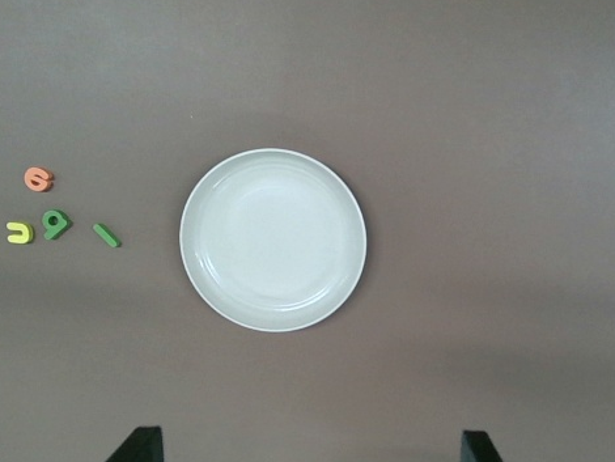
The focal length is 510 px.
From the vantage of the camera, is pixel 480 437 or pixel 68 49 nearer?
pixel 480 437

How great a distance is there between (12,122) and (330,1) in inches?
14.28

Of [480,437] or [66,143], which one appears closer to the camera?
[480,437]

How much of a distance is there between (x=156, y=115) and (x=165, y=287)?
19.0 centimetres

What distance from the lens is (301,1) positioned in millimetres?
526

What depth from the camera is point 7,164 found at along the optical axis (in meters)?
0.584

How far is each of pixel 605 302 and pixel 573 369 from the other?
0.087m

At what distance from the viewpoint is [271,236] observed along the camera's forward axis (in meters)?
0.568

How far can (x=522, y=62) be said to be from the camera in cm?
51.3

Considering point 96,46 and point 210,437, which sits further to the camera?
point 210,437

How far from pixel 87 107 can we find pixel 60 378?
322 mm

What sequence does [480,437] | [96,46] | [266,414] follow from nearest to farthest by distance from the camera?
[480,437]
[96,46]
[266,414]

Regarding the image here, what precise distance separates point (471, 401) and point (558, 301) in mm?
155

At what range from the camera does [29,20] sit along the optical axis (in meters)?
0.555

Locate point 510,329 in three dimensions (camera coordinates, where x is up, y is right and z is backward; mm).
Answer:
(-114, 235, -563)

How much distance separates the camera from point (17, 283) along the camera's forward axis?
60.9 cm

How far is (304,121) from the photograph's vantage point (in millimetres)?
546

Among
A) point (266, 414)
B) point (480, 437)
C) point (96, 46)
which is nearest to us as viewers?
point (480, 437)

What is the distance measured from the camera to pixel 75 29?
552 mm

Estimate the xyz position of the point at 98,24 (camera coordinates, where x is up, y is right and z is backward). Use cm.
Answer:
(21.2, -21.3, -54.9)

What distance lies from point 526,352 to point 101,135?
1.758ft

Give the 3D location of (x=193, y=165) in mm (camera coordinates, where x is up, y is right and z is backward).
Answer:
(70, -123, -565)

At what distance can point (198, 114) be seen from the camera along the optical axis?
55.5 centimetres
